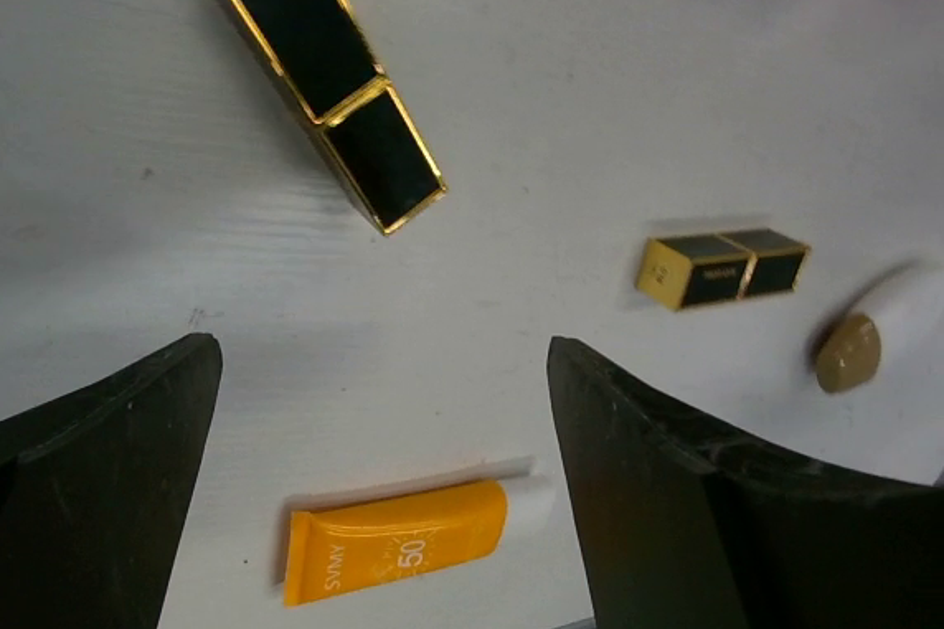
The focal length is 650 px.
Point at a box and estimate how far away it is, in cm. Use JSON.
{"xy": [292, 12], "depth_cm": 14.3}
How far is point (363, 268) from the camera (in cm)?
20.8
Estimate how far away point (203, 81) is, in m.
0.162
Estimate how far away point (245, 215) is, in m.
0.183
